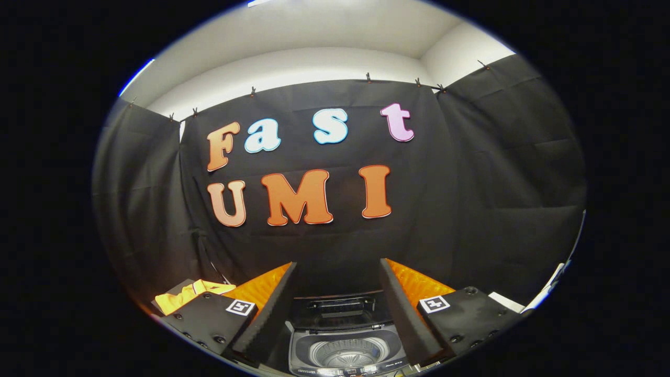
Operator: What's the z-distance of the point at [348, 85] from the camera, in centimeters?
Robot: Approximately 90.7cm.
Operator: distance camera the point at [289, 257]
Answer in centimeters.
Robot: Depth: 89.5cm.
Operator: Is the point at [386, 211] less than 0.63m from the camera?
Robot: no
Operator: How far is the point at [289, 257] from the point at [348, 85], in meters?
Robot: About 1.312m.
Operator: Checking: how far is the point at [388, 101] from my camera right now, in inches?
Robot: Somewhere near 36.3in.
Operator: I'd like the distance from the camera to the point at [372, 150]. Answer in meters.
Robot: I'd say 0.905m.
